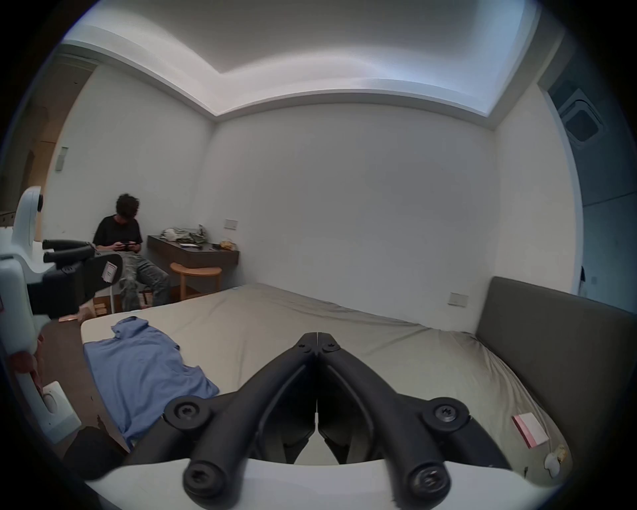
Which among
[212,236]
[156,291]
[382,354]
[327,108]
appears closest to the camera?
[382,354]

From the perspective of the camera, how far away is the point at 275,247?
1654 mm

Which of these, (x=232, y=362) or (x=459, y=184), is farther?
(x=459, y=184)

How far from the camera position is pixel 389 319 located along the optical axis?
1319mm

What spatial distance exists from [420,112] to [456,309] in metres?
1.730

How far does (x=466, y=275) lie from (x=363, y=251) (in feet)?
2.849

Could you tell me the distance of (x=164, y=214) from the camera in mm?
1674

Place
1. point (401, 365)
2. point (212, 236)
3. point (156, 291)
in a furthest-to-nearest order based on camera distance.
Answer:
1. point (212, 236)
2. point (156, 291)
3. point (401, 365)

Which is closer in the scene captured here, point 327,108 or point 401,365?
point 401,365

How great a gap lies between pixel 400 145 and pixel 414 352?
4.982 feet

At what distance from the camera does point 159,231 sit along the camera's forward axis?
5.401 ft

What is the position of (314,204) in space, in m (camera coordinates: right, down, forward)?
(-0.039, -0.428, 1.533)

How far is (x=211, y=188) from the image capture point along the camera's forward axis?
1918mm

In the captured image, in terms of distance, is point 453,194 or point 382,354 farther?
point 453,194

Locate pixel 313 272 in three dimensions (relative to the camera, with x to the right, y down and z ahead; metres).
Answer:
(-0.047, 0.142, 1.550)

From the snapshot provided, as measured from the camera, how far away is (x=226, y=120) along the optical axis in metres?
1.842

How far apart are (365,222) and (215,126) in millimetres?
2394

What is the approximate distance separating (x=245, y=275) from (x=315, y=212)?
91.8cm

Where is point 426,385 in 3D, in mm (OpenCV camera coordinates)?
(456, 548, 583)

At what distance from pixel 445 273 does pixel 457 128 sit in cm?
130.0

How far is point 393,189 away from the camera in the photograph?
1337 millimetres

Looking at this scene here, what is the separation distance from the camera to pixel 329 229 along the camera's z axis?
149.8cm

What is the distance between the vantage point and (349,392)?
2.41 inches
